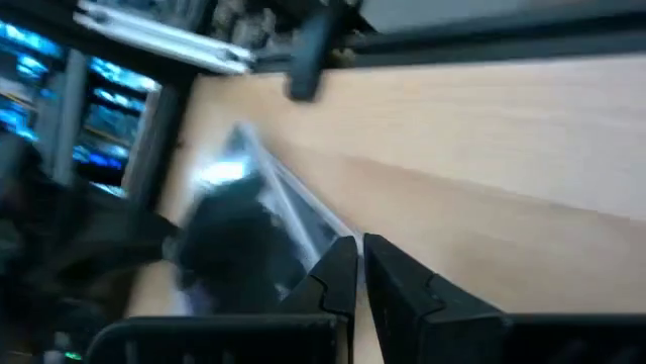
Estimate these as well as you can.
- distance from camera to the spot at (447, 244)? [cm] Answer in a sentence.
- The spot at (447, 244) lies at roughly 11.5 cm from the camera.
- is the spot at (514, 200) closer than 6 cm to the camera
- no
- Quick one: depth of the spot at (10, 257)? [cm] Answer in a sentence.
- The distance from the camera to the spot at (10, 257) is 19.7 cm.
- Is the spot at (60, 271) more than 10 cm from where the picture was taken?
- yes
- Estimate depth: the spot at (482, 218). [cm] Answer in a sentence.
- The camera is separated from the spot at (482, 218) by 10.8 cm.
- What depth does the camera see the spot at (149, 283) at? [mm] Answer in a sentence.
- In this image, the depth of the spot at (149, 283) is roughly 326 mm.
